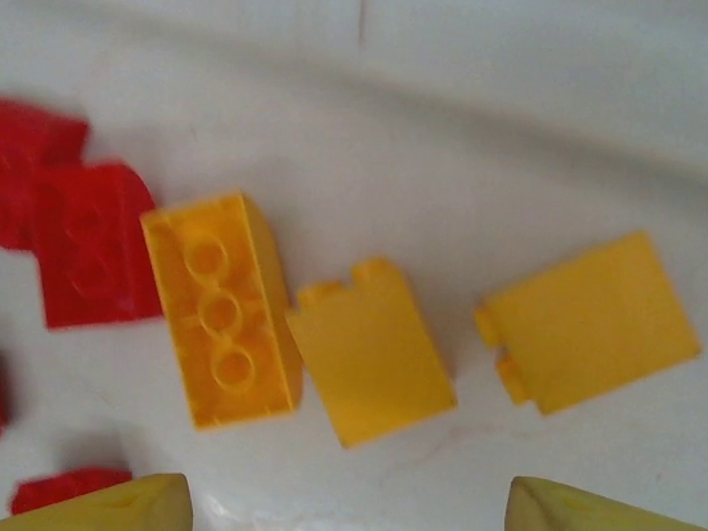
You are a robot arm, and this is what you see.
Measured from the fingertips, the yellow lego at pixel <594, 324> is 70 mm away.
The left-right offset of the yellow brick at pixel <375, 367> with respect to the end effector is 7 mm right.
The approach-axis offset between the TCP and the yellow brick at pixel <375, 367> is 42 mm.
